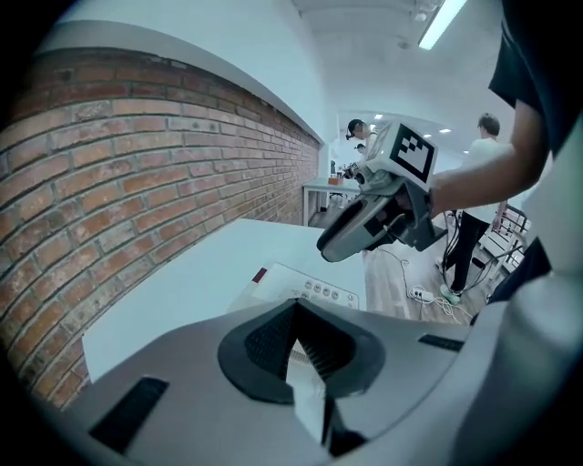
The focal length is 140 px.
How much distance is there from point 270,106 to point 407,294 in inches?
73.15

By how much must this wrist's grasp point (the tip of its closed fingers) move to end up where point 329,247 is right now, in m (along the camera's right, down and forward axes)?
(0.033, -0.035, 0.040)

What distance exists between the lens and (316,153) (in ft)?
7.549

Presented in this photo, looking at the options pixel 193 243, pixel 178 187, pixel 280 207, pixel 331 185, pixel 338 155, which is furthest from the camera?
pixel 338 155

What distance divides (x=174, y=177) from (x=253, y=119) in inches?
23.27

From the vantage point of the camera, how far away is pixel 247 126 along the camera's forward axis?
0.641 m

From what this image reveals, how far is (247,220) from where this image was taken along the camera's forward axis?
0.684 m

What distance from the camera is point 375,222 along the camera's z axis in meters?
0.134

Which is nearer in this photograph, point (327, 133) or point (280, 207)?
point (280, 207)

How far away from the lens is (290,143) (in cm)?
119.5

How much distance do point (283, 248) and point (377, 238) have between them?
1.224 feet

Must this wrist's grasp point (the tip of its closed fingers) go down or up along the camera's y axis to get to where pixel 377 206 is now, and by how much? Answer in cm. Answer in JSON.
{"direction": "up", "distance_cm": 8.0}

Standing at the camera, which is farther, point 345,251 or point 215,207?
point 215,207

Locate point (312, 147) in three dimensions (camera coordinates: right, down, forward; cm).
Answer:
(32.1, -132.6, 200.3)

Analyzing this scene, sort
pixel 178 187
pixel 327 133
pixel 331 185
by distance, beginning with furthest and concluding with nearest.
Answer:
pixel 327 133 → pixel 331 185 → pixel 178 187

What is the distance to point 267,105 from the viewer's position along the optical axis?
0.739m

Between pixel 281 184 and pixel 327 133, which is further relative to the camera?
pixel 327 133

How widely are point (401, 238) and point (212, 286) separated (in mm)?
437

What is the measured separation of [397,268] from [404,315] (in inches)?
22.80

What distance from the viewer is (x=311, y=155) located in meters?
1.961

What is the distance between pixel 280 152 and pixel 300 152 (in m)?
0.562

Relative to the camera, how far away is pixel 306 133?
1598 millimetres

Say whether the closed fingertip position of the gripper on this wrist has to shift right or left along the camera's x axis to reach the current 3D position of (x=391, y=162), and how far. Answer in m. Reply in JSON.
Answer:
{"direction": "right", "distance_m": 0.092}

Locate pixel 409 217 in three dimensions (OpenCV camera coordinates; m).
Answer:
(0.136, -0.015, 0.133)

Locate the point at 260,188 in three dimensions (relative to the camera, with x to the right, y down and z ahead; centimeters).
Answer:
(-21.5, -27.6, 87.4)

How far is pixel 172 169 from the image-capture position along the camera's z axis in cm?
35.3

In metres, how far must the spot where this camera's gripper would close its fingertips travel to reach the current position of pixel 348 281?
0.286
